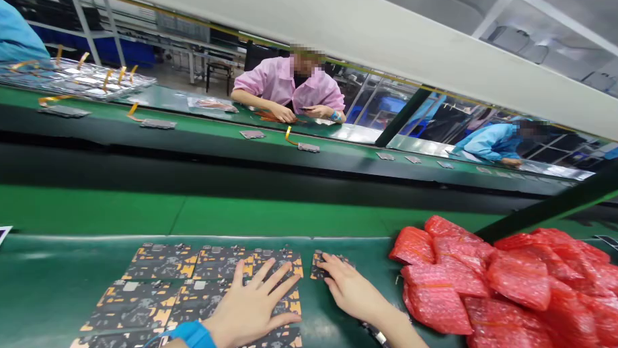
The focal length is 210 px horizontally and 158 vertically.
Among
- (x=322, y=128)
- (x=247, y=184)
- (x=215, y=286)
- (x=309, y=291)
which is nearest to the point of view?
(x=215, y=286)

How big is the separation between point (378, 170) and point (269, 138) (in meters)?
0.485

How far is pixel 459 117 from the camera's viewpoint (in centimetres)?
378.2

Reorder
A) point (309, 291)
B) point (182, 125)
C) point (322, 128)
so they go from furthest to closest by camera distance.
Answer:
point (322, 128) → point (182, 125) → point (309, 291)

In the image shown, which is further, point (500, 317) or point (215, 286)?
point (500, 317)

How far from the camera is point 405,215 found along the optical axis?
2.155 feet

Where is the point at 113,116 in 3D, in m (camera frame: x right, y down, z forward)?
(-0.623, -0.242, 0.693)

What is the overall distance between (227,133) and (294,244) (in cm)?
60.2

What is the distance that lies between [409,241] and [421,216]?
0.669 ft

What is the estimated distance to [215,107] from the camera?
94.9cm

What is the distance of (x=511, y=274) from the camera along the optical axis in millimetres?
411

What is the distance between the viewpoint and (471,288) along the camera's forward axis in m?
0.417

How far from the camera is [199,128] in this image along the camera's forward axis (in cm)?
78.3

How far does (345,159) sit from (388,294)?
0.636 m

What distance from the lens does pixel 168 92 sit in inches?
37.29

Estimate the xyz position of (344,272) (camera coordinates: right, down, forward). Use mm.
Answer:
(63, 230, 368)

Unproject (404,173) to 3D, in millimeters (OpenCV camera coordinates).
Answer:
(418, -2, 931)

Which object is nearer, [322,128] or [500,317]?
[500,317]

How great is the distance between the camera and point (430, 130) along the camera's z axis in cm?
358.5

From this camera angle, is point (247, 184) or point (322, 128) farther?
point (322, 128)

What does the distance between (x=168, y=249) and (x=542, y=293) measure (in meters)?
0.681

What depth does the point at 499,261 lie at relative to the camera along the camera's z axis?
18.03 inches

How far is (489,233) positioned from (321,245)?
0.494m
